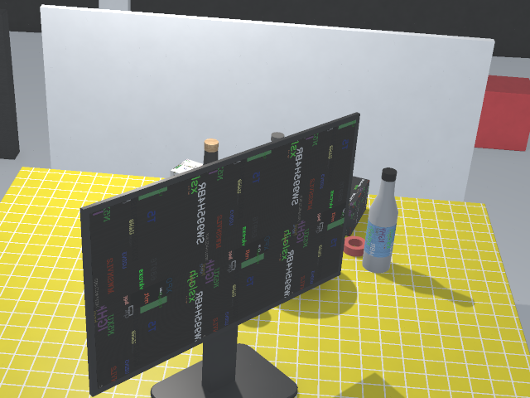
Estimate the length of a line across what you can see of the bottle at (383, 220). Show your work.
Actual size ≈ 5.6 cm
Edge pixels: (369, 218), (396, 222)
Size in pixels = √((396 - 369)² + (222 - 218)²) = 27 px
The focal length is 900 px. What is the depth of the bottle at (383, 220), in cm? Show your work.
Depth = focal length × actual size / size in pixels = 900 × 5.6 / 27 = 186.7 cm
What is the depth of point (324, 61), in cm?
234.5
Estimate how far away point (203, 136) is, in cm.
247.4
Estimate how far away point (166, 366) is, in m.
1.63
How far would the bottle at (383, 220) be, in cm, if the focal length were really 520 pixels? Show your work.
Depth = focal length × actual size / size in pixels = 520 × 5.6 / 27 = 107.9 cm
